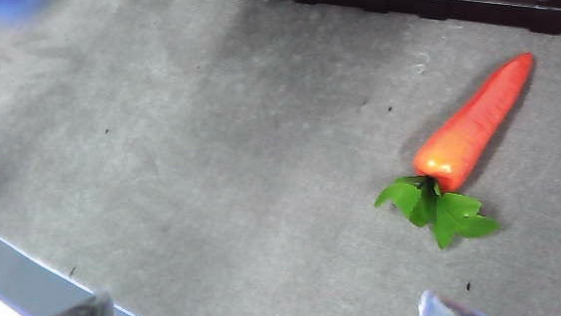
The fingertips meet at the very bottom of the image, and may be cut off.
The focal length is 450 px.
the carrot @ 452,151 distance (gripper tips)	10 inches.
